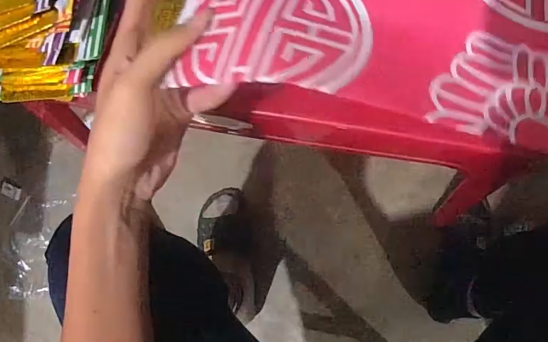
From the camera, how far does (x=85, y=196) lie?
0.264 meters

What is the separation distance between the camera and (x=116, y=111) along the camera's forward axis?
0.251m

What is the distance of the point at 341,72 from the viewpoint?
0.223m

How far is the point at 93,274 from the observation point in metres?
0.269

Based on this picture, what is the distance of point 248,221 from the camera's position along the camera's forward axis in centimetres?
81.4

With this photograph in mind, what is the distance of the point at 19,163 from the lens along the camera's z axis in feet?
2.854

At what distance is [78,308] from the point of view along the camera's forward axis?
273 millimetres

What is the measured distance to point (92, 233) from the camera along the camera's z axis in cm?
26.6
